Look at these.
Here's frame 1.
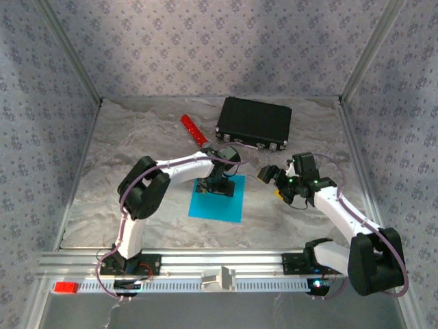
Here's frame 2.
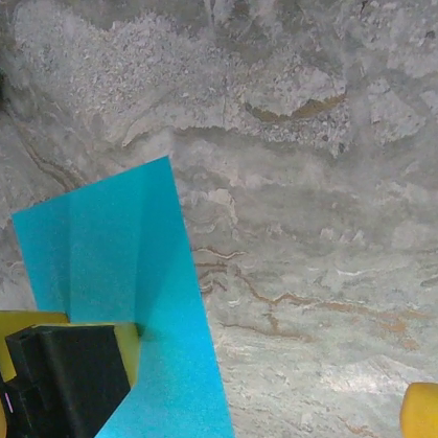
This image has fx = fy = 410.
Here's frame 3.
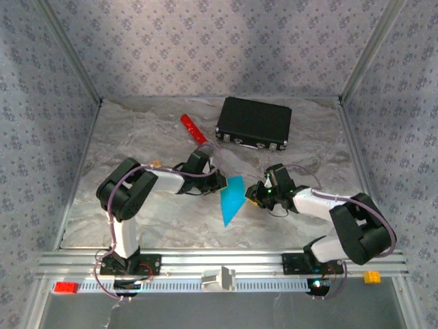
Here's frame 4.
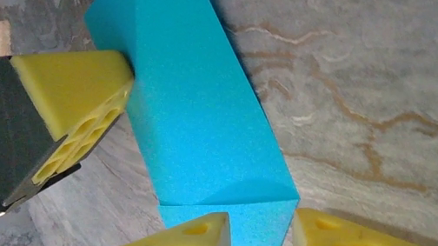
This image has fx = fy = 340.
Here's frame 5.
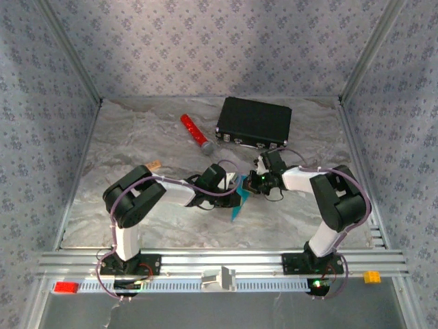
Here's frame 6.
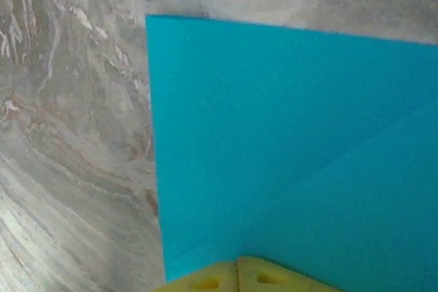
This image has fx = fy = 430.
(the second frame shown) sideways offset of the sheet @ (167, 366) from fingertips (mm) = left 19
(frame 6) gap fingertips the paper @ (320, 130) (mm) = 43
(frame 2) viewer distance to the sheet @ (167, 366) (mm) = 236
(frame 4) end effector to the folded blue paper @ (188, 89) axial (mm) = 45
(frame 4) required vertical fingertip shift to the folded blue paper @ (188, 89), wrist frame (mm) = up 22
